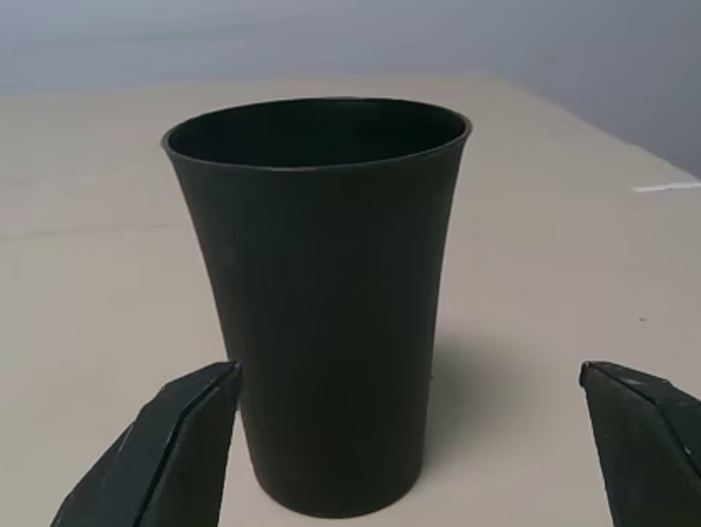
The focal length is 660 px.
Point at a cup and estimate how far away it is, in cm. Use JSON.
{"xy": [316, 303], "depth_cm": 17.2}
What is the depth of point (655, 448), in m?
0.098
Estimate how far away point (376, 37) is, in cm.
110.7
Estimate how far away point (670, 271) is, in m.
0.364
